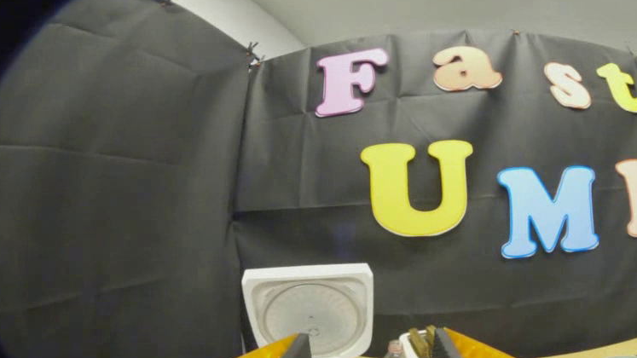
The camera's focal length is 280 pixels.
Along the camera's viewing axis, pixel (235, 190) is 1155 mm out.
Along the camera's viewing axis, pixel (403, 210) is 854 mm out.
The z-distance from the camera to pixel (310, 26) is 2688 mm.
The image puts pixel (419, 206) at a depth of 844 mm.
